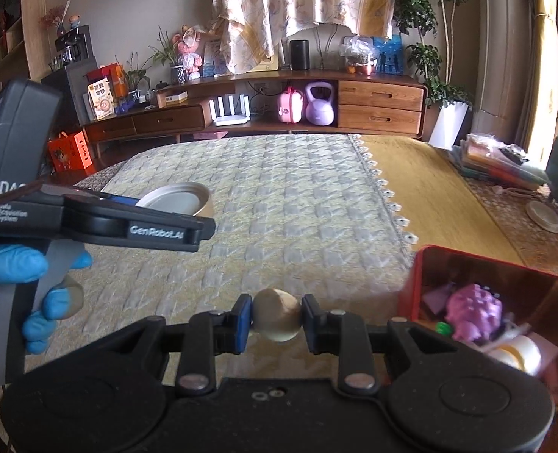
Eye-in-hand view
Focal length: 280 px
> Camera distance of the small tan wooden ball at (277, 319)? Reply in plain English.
Estimated at 11.8 centimetres.
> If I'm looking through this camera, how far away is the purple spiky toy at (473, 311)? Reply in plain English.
Looks like 17.6 centimetres.
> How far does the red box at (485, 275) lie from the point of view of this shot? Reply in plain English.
Looks like 21.1 centimetres.
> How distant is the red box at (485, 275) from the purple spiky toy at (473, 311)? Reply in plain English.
Roughly 5.8 centimetres in a straight line.
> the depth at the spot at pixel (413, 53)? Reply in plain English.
About 134.4 centimetres.
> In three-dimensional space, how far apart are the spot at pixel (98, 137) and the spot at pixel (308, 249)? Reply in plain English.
My estimate is 226.4 centimetres.
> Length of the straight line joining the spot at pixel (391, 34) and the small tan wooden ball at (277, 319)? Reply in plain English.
That's roughly 185.3 centimetres.
